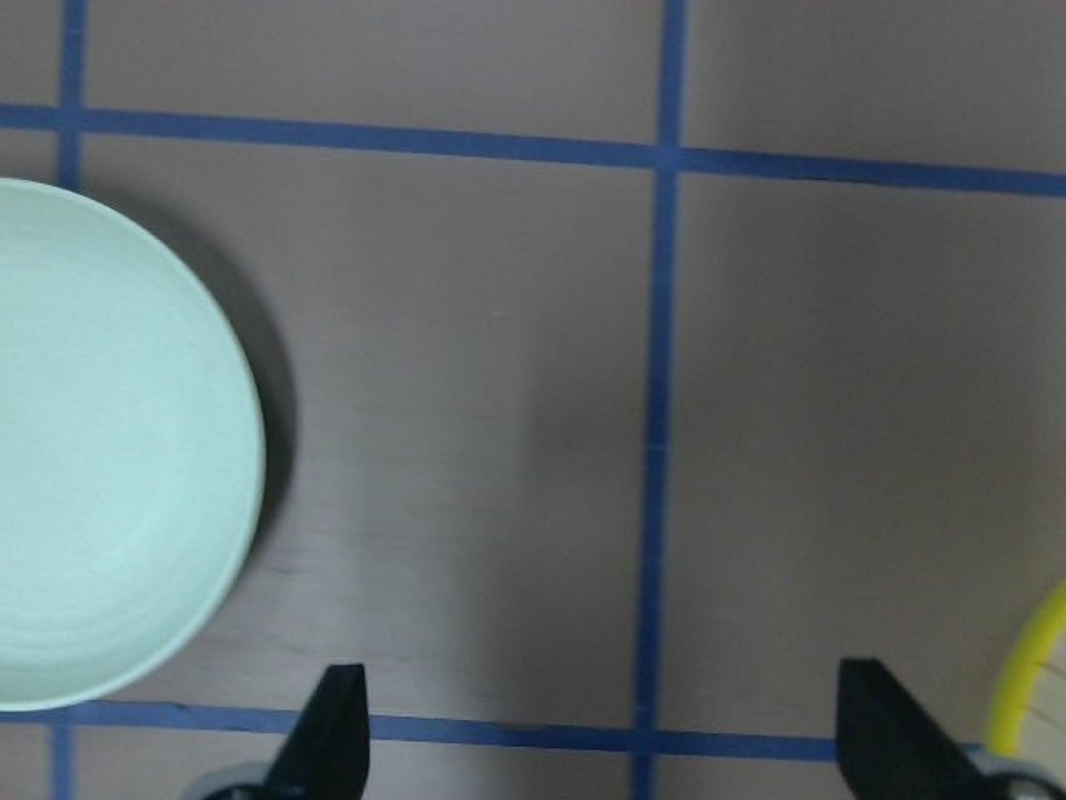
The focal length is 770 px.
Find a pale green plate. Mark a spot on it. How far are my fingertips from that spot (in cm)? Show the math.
Where the fingertips would meet: pixel (597, 679), depth ~ 16.0 cm
Pale green plate: pixel (130, 420), depth ~ 30.9 cm
Ahead = object depth - fingertip depth = 30.9 - 16.0 = 14.9 cm
Right of the fingertips ~ -17.6 cm
Down from the fingertips ~ -5.0 cm
Total distance = sqrt(ahead**2 + right**2 + down**2) = sqrt(14.9**2 + (-17.6)**2 + (-5.0)**2) = 23.6 cm
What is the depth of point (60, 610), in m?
0.311
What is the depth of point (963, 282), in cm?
31.7
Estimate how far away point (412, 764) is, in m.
0.319
